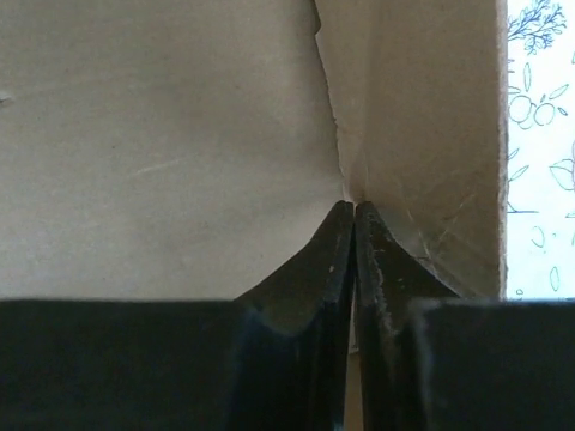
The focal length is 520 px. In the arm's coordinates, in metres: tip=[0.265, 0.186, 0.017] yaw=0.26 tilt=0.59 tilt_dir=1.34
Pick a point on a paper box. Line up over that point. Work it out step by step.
Paper box: pixel (84, 96)
Where the gripper would land: (341, 193)
Gap right in the image ≈ -0.067 m
Gap up in the image ≈ 0.037 m
Image right, in the arm's axes = (cos(yaw), sin(yaw)) = (cos(0.26), sin(0.26)) = (0.966, 0.257)
Image up, in the arm's axes = (-sin(yaw), cos(yaw)) = (-0.257, 0.966)
Move = gap right × image right + gap up × image up = -0.067 × (0.966, 0.257) + 0.037 × (-0.257, 0.966) = (-0.074, 0.019) m
Target = tip + move = (0.265, 0.186) + (-0.074, 0.019) = (0.191, 0.205) m
Length of the move = √((-0.074)² + 0.019²) = 0.076 m
Lined up before the move (within 0.02 m)? 0.076 ≥ 0.02, so no
